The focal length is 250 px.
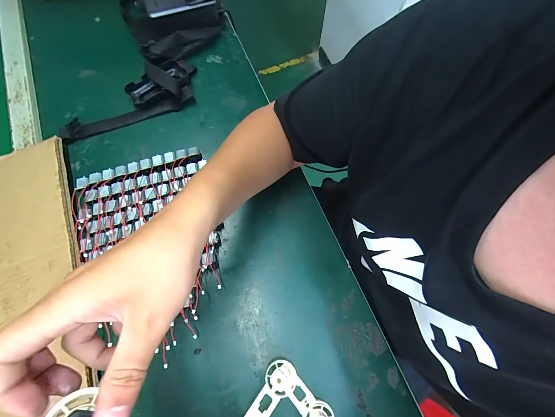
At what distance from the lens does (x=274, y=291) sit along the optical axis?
1.224 ft

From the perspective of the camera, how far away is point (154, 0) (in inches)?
17.86

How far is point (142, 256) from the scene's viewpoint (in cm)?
16.5

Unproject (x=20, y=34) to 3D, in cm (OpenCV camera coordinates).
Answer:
(-50.8, -34.4, 49.9)

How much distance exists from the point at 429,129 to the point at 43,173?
1.681ft

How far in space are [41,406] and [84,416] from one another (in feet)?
0.085

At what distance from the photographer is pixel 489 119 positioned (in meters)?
0.164

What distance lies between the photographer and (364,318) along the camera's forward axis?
1.189 feet

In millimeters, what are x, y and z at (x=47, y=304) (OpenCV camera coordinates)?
(-132, 55, 145)

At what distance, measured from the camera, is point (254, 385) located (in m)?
0.332

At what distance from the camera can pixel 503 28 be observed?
0.153 meters

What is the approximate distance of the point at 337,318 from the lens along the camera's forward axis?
361 mm

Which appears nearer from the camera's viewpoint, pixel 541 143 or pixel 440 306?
pixel 541 143

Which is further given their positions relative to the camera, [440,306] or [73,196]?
[73,196]

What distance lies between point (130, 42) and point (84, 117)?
177 millimetres

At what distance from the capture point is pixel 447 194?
19.2cm

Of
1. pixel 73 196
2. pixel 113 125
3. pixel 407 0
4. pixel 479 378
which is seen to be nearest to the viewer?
pixel 479 378

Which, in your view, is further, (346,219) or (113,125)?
(113,125)

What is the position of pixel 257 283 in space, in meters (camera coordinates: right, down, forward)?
(-0.030, 0.111, 0.375)

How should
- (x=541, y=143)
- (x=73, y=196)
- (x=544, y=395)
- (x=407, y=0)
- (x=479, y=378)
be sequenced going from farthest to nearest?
(x=407, y=0), (x=73, y=196), (x=479, y=378), (x=544, y=395), (x=541, y=143)

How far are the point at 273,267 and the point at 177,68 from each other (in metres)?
0.402

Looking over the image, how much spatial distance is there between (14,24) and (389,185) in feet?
2.495

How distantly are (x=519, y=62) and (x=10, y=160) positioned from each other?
61.3 centimetres
